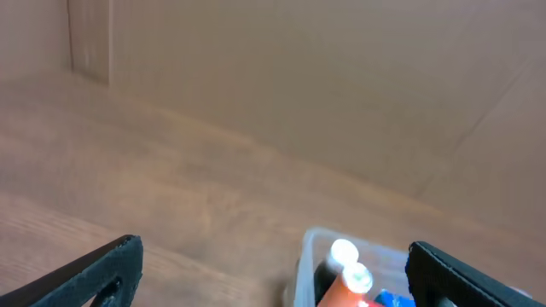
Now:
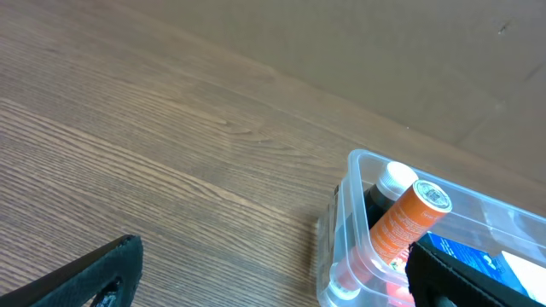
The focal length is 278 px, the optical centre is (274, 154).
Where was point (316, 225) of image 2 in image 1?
[284, 292]
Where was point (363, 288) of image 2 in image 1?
out of view
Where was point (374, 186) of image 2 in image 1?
[323, 262]
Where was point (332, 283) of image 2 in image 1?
out of view
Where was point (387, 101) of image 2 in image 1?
[351, 163]
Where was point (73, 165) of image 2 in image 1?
[76, 255]
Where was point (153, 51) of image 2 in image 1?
[144, 133]
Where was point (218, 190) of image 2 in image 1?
[201, 266]
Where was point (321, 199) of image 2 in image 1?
[290, 265]
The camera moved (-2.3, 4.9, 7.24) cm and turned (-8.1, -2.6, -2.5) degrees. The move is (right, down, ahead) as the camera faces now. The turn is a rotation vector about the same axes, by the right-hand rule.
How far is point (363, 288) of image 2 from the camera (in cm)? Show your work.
Match in image 1: out of view, so can't triangulate
Depth ≈ 20.5 cm
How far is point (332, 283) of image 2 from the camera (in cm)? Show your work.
Match in image 1: out of view, so can't triangulate
Depth ≈ 22.5 cm
